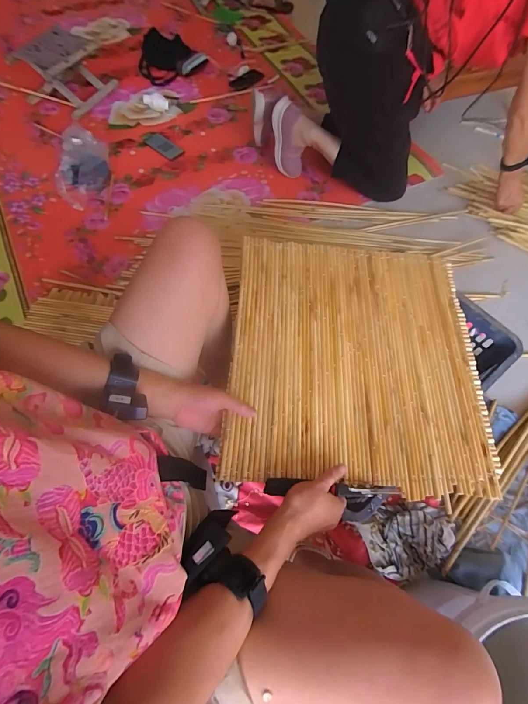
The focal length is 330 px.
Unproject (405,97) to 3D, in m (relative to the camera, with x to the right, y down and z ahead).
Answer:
(0.356, -0.630, 0.830)

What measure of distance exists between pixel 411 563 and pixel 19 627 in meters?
0.71

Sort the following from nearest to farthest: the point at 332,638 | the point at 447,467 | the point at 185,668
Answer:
the point at 185,668, the point at 332,638, the point at 447,467

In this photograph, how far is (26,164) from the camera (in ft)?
4.21

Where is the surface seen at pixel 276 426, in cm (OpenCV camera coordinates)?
(2.1, 11.9, 51.0)

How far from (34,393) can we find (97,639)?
7.69 inches

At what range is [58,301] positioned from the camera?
1000mm

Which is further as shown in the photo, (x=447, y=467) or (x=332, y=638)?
(x=447, y=467)

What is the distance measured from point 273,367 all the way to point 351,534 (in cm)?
46.0

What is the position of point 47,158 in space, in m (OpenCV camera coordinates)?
(-0.779, -0.698, 1.284)

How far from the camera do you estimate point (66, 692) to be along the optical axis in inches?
7.70

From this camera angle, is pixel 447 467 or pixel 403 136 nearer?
pixel 447 467

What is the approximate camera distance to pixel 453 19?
2.336ft

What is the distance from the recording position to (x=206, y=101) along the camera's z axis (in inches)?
58.03

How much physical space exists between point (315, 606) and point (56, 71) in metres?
1.88

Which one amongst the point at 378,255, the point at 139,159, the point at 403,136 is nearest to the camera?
the point at 378,255

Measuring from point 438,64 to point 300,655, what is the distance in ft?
3.88

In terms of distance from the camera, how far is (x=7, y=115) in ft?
4.71

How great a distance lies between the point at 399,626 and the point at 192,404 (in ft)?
1.18

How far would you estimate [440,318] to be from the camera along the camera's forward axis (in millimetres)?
623

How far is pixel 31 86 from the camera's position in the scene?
143.8 centimetres

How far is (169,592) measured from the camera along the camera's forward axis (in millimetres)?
304

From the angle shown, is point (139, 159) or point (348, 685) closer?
point (348, 685)
